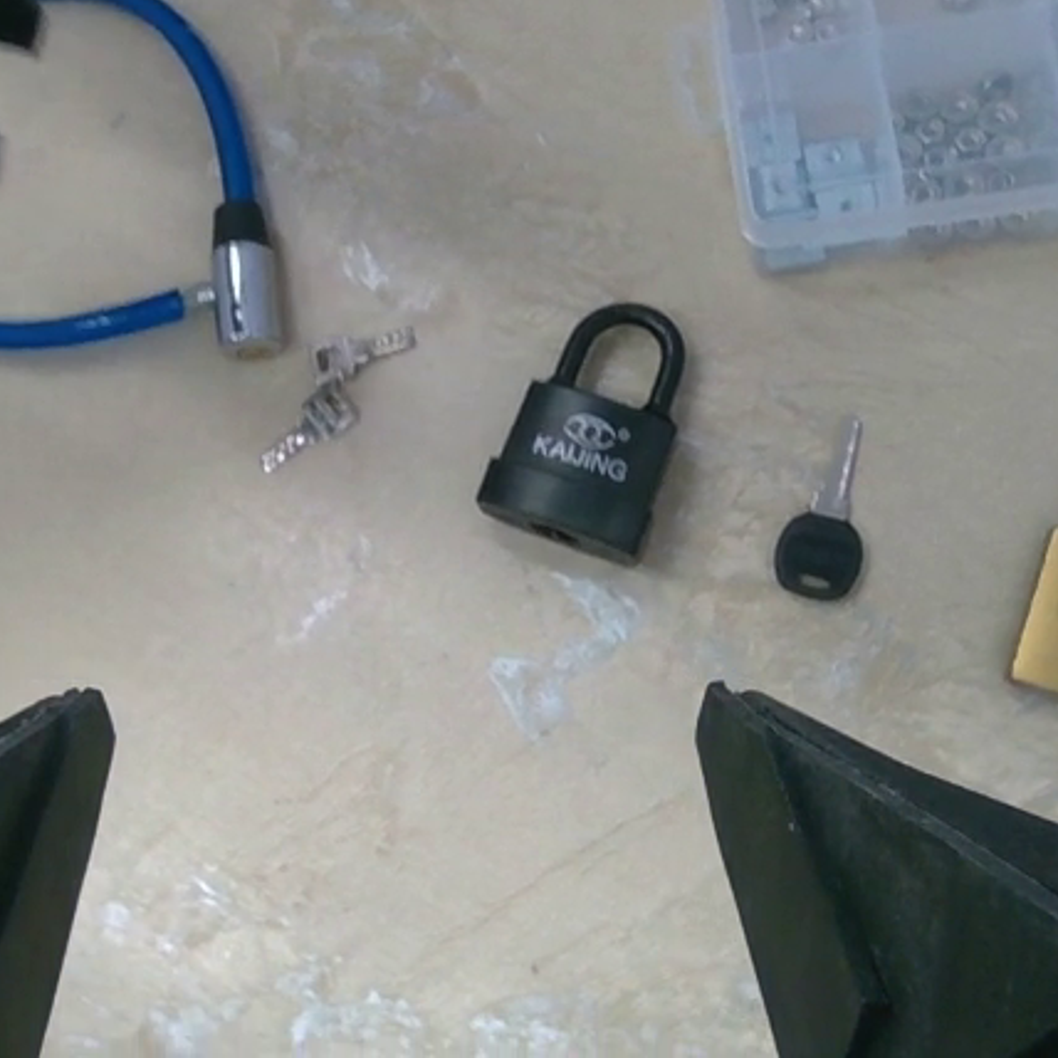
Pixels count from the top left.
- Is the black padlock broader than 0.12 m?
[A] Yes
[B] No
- B
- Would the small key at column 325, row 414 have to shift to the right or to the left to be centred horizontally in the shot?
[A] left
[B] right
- B
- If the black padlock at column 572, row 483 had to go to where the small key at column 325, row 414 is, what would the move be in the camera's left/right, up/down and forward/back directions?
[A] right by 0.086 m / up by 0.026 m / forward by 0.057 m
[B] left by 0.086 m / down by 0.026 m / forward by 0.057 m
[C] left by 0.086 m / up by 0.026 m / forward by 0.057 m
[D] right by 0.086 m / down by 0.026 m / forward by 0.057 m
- C
